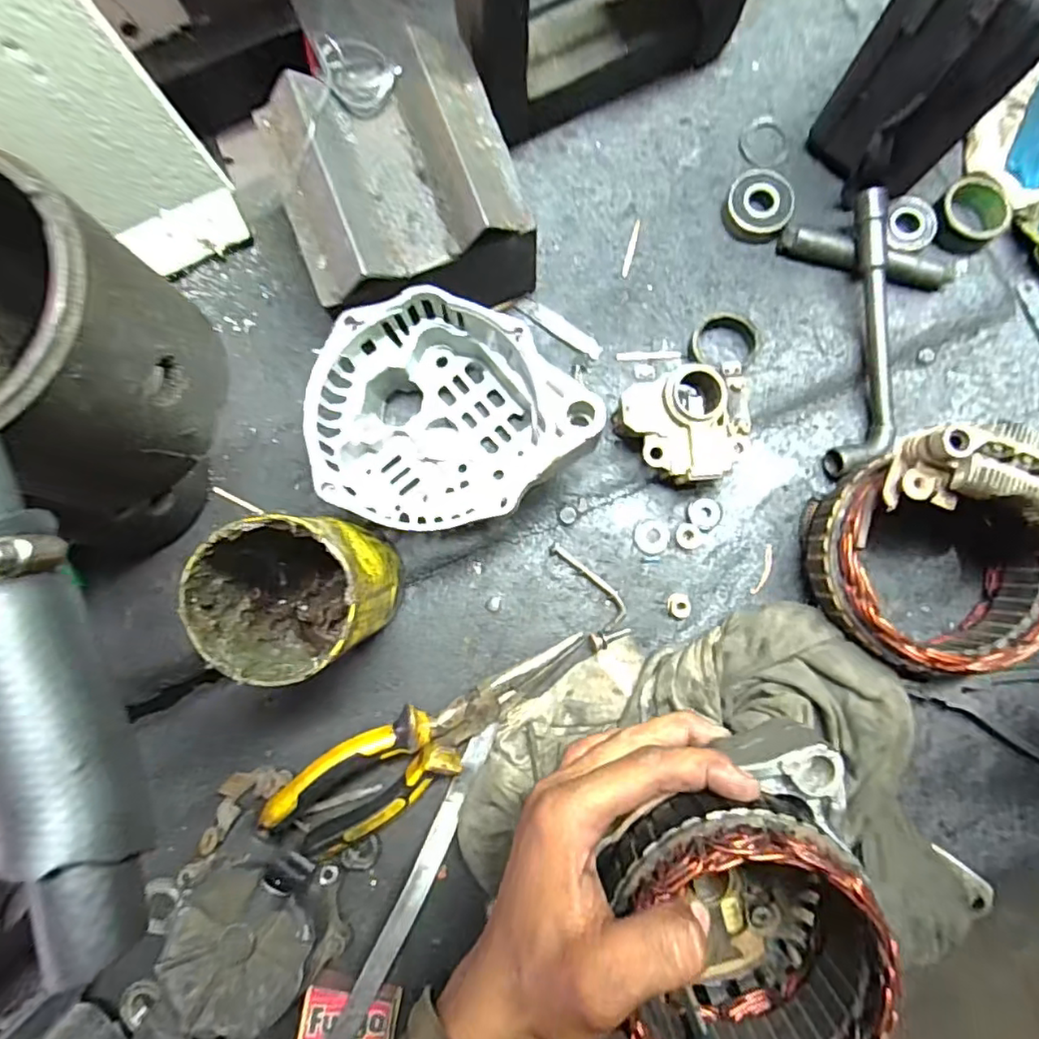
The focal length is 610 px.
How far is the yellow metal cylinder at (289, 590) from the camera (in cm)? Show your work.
Endpoints: (178, 597), (400, 597)
True size ≈ 11.6 cm
Size in the image = 400 - 178 = 222 px
Distance from the camera = focal length × true size / size in the image = 610 × 11.6 / 222 = 31.9 cm
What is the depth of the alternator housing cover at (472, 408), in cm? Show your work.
Endpoints: (304, 408), (606, 408)
True size ≈ 17.0 cm
Size in the image = 606 - 304 = 302 px
Distance from the camera = focal length × true size / size in the image = 610 × 17.0 / 302 = 34.3 cm
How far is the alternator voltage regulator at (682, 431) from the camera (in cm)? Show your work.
Endpoints: (615, 424), (751, 424)
True size ≈ 7.9 cm
Size in the image = 751 - 615 = 136 px
Distance from the camera = focal length × true size / size in the image = 610 × 7.9 / 136 = 35.4 cm
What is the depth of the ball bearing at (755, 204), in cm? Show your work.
Endpoints: (759, 168), (759, 241)
True size ≈ 4.5 cm
Size in the image = 241 - 168 = 73 px
Distance from the camera = focal length × true size / size in the image = 610 × 4.5 / 73 = 37.6 cm
